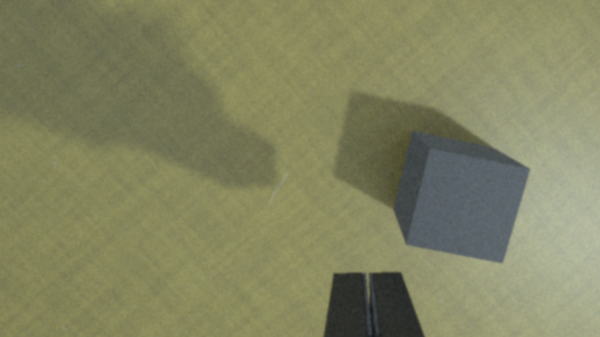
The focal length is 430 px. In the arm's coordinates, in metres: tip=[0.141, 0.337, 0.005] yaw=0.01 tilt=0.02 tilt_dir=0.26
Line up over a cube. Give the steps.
Cube: at (458, 196)
Spot straight below the gripper: (358, 223)
Error right in the picture ≈ 0.035 m
Error up in the picture ≈ 0.025 m
Picture right, in the arm's axes = (cos(yaw), sin(yaw)) = (cos(0.01), sin(0.01)) = (1.000, 0.010)
Picture up, in the arm's axes = (-sin(yaw), cos(yaw)) = (-0.010, 1.000)
Move = error right * picture right + error up * picture up = 0.035 * (1.000, 0.010) + 0.025 * (-0.010, 1.000) = (0.035, 0.025) m
Goal = tip + move = (0.141, 0.337) + (0.035, 0.025) = (0.176, 0.362) m
Distance to move = sqrt(0.035^2 + 0.025^2) = 0.043 m
Already lined up (within 0.02 m)? 0.043 >= 0.02, so no
